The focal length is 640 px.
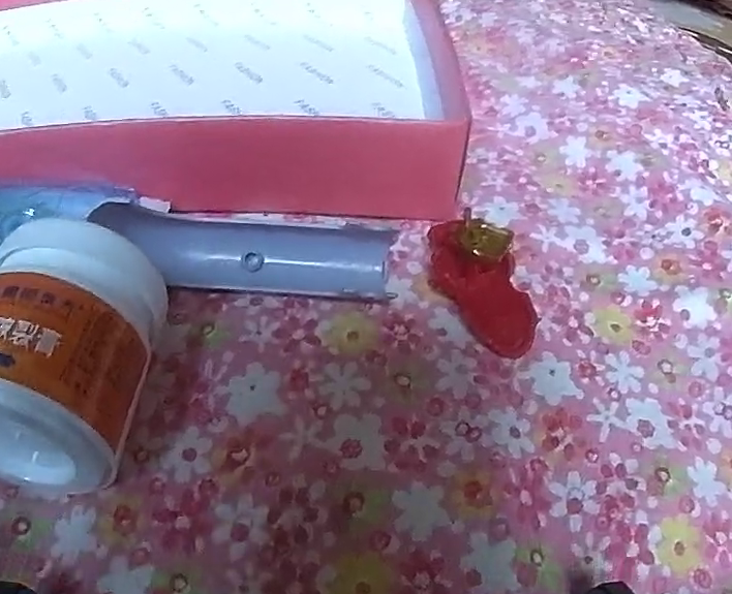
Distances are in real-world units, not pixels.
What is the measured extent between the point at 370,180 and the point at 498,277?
4.1cm

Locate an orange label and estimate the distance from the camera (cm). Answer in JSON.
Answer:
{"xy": [49, 375], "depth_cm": 9.4}

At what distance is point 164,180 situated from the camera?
16.0 centimetres

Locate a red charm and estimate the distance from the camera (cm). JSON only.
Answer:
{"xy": [482, 282], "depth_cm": 15.5}

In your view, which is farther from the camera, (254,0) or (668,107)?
(254,0)

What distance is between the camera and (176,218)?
0.15 meters

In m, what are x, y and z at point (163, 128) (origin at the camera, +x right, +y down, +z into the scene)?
(-0.049, -0.043, 0.149)

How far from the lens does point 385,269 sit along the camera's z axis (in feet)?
0.51

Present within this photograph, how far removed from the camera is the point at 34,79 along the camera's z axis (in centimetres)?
23.8

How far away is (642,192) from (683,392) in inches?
2.94

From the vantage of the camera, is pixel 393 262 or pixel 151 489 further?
pixel 393 262

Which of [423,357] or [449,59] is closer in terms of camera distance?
[423,357]

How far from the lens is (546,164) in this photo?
0.20m

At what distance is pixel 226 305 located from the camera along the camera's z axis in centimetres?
15.1

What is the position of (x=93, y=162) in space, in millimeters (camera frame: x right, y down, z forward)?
(-69, -37, 153)

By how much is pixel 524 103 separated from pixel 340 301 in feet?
0.41

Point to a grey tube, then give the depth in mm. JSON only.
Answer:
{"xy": [281, 256], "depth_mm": 150}

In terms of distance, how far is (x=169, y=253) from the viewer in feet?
0.48

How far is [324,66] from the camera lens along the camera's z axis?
0.25 m

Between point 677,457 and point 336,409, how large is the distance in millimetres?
78
